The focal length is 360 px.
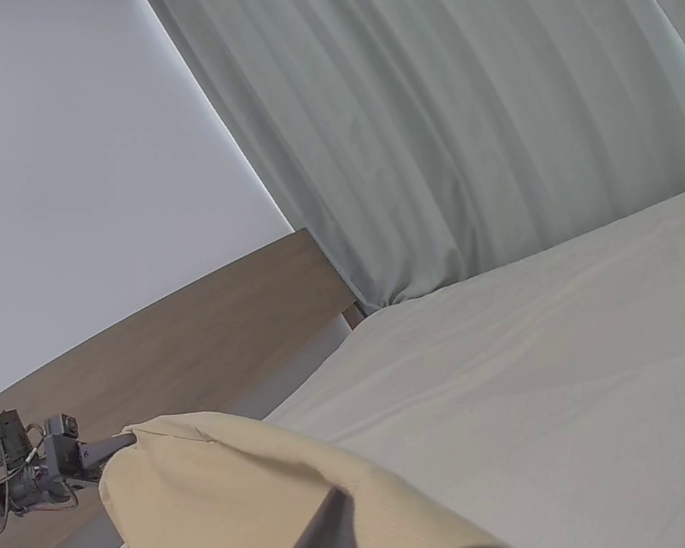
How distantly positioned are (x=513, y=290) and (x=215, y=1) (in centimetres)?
163.6

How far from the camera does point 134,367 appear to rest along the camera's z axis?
36.75 inches

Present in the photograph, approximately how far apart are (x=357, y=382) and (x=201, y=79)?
1502 millimetres

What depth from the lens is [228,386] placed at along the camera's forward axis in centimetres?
108.1

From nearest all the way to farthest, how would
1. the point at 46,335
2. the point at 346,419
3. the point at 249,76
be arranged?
1. the point at 346,419
2. the point at 46,335
3. the point at 249,76

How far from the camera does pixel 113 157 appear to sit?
1208mm

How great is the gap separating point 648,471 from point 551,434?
0.432ft

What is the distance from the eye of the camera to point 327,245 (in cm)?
151.6

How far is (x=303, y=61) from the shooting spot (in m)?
1.23

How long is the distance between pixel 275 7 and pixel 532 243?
1.27 metres

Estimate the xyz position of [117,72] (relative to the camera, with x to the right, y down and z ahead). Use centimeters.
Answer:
(-99.6, -88.7, 131.8)

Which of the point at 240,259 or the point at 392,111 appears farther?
the point at 240,259

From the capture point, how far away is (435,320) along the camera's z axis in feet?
3.27

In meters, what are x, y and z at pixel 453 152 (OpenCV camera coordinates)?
(0.356, -0.398, 1.105)

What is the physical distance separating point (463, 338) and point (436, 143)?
68.1 cm

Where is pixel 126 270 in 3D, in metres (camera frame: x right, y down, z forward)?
(-0.729, -0.019, 1.111)

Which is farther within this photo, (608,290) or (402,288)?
(402,288)

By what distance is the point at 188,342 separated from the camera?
106.4 centimetres

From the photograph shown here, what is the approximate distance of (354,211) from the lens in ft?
4.59

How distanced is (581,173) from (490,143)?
28.1cm

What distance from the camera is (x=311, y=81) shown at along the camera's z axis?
1.25 meters

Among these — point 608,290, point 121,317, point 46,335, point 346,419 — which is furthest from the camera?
point 121,317
